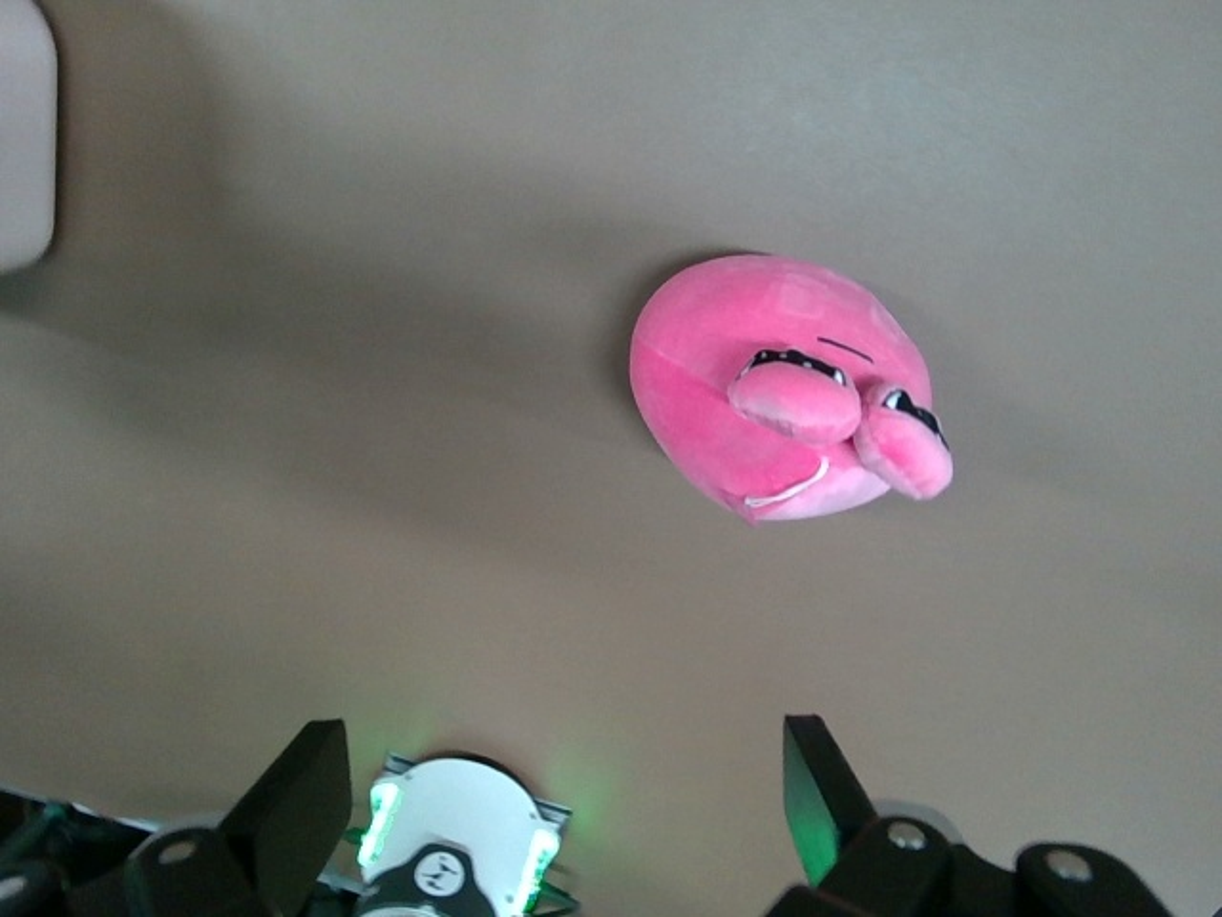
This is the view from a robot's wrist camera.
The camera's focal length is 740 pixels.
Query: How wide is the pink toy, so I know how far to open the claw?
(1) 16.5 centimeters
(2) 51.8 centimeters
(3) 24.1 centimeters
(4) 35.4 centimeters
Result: 1
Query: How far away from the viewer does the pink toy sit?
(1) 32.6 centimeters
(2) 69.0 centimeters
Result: 1
